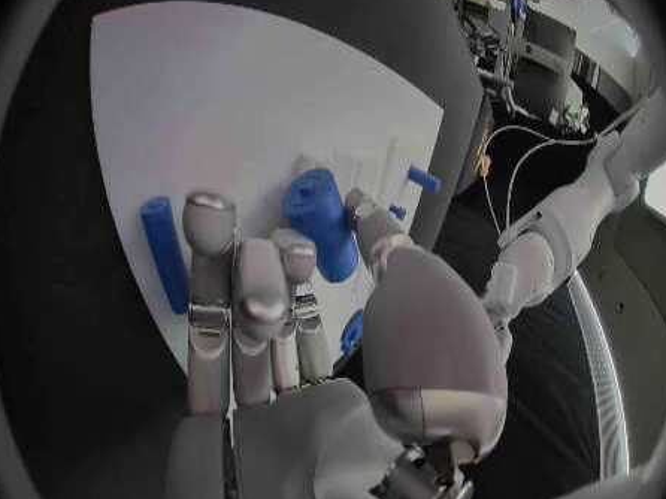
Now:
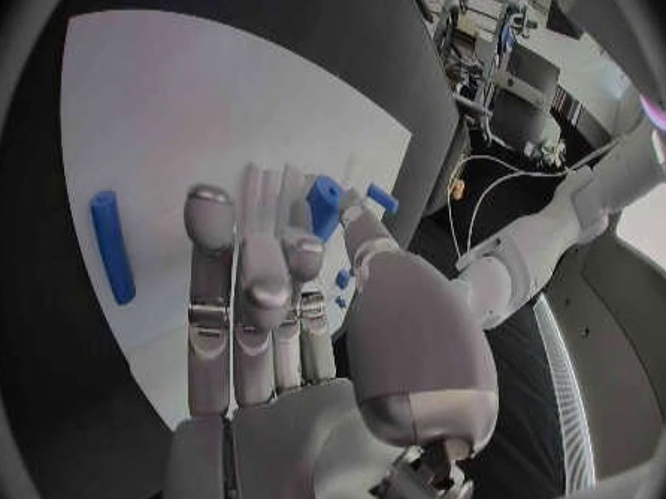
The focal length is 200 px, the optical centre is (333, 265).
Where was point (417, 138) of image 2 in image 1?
[448, 114]
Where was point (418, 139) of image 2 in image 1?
[450, 115]
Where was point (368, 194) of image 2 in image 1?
[408, 177]
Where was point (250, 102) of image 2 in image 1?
[291, 86]
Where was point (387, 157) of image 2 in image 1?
[422, 137]
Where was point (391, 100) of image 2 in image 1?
[423, 77]
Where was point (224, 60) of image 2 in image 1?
[262, 43]
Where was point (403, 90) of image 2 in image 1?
[433, 66]
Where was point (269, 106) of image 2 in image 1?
[311, 89]
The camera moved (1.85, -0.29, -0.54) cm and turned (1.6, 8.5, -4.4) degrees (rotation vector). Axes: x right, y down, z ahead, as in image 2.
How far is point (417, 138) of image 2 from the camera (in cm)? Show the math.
Match in image 1: (448, 114)
Lens distortion: too large to triangulate
Depth by eye: about 32.0 cm
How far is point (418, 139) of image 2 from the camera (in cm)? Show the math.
Match in image 1: (450, 115)
Lens distortion: too large to triangulate
Depth by eye: about 32.9 cm
